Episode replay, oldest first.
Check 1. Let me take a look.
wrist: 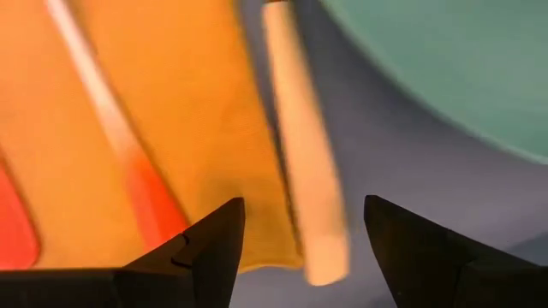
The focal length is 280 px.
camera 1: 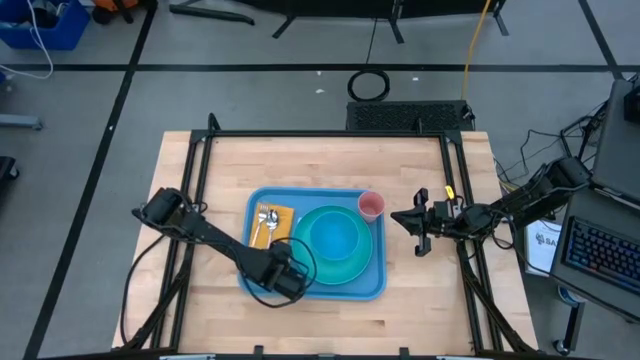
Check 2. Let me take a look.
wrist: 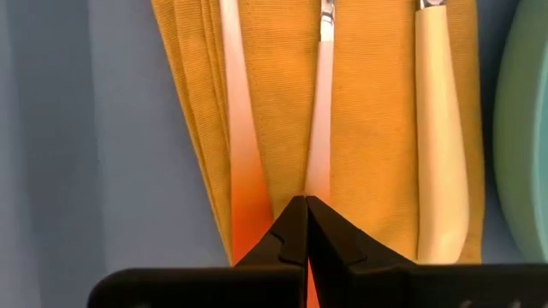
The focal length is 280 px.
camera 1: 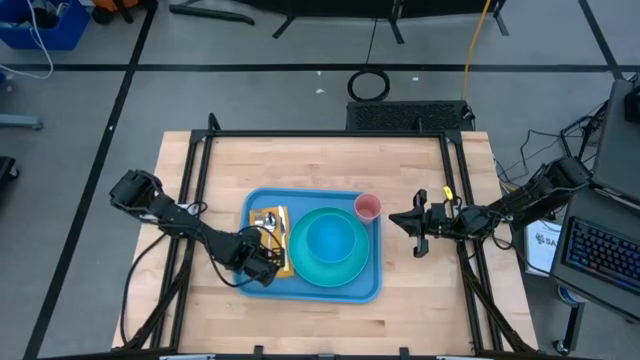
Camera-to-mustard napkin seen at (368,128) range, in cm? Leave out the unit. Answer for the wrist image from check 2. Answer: 11.6
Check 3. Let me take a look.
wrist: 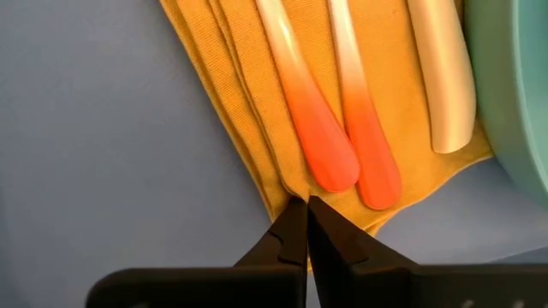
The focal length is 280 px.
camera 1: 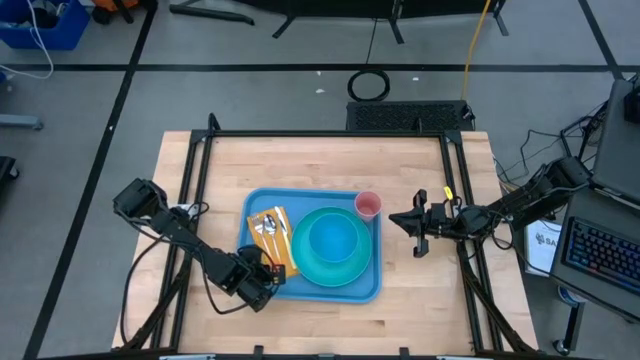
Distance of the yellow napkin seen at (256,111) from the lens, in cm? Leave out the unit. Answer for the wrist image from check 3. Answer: 10.0
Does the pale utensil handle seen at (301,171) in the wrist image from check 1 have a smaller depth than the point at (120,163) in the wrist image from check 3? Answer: no
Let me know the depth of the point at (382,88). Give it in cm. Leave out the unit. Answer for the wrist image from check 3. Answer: 11.3
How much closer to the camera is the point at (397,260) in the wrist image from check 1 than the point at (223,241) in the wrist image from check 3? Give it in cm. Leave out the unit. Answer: 2.7
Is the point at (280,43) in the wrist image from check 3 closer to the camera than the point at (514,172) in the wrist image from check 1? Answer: yes
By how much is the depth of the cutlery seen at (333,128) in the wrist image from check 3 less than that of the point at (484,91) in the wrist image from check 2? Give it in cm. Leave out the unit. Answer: 2.2
